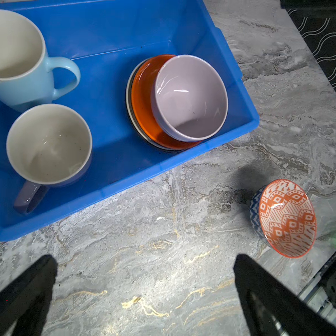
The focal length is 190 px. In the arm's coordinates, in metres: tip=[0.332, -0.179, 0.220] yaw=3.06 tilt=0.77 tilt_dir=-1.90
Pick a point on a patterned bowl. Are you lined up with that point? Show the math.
Patterned bowl: pixel (286, 221)
Going straight down, the gripper lands at: (114, 231)
Gap right in the image ~ 0.318 m
Gap up in the image ~ 0.008 m
Image right, in the arm's axes = (cos(yaw), sin(yaw)) = (cos(3.06), sin(3.06)) = (-0.997, 0.082)
Image up, in the arm's axes = (-sin(yaw), cos(yaw)) = (-0.082, -0.997)
Move = gap right * image right + gap up * image up = 0.318 * (-0.997, 0.082) + 0.008 * (-0.082, -0.997) = (-0.318, 0.018) m
New position = tip + move = (0.332, -0.179) + (-0.318, 0.018) = (0.014, -0.161) m
Distance to move = sqrt((-0.318)**2 + 0.018**2) = 0.319 m
Lined up (within 0.02 m)? 0.319 >= 0.02, so no
